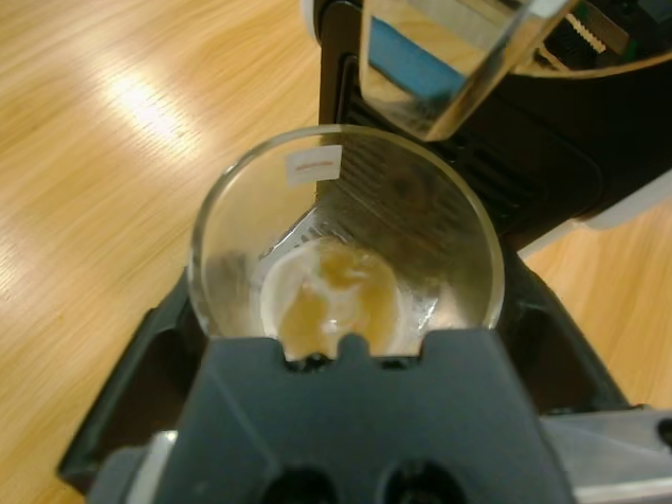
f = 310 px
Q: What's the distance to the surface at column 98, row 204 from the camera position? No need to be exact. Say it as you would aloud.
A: Eighteen centimetres
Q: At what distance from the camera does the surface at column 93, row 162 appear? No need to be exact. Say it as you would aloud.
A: Nineteen centimetres
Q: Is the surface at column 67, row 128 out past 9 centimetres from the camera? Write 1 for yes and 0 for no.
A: 1
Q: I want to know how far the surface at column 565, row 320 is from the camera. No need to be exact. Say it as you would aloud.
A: Seven centimetres
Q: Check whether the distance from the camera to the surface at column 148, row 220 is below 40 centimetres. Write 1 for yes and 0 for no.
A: 1
